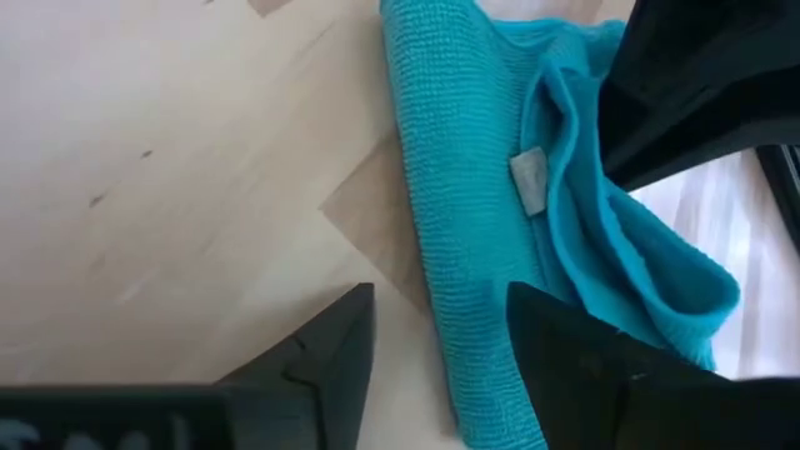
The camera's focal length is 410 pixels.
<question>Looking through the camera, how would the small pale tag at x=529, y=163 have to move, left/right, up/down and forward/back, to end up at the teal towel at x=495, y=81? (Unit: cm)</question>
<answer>left by 1.1, then up by 2.4, then back by 0.4</answer>
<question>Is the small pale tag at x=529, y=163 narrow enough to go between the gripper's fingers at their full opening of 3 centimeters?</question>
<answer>Yes.</answer>
